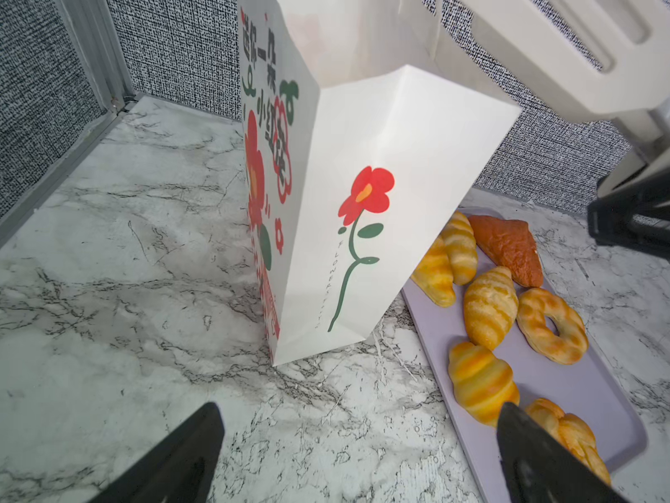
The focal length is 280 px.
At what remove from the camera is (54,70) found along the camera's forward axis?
424 millimetres

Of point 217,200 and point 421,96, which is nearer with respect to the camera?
point 421,96

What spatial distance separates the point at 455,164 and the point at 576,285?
0.504 m

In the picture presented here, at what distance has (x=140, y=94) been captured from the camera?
1.699 feet

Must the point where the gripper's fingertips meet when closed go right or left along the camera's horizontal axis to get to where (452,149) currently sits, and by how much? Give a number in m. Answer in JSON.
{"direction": "right", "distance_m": 0.050}

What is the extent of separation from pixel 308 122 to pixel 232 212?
0.311 m

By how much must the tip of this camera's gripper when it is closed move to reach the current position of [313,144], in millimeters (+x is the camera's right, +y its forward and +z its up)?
(-15, 21, 93)

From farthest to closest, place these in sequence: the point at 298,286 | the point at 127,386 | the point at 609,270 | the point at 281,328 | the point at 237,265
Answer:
the point at 609,270, the point at 237,265, the point at 127,386, the point at 281,328, the point at 298,286

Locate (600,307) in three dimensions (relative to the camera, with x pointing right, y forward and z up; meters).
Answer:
(0.462, 0.450, -0.091)

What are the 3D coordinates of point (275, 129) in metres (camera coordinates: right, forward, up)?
(-0.032, 0.158, 0.062)

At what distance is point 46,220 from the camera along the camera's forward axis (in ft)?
1.104

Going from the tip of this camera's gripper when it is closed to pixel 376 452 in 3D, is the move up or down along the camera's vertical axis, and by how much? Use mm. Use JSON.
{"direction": "down", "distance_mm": 132}

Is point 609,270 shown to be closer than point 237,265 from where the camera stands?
No

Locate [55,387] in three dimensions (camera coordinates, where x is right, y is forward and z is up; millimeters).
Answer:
(-235, 255, -107)

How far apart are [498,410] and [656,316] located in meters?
0.464

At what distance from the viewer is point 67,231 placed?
33.4 centimetres

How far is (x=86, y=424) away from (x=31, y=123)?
0.378 meters

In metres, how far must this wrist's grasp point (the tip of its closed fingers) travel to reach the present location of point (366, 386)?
0.229

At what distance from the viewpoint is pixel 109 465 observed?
9.16 inches

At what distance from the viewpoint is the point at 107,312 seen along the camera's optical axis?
29.5 cm

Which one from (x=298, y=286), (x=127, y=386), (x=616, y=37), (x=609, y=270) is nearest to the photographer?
(x=616, y=37)

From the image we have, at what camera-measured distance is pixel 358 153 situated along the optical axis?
122 millimetres

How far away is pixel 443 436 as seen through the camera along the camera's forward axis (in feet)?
0.949

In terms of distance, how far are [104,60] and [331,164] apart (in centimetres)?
54.2

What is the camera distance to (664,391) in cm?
38.0

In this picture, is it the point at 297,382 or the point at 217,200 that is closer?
the point at 297,382

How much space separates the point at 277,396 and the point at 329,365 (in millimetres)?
60
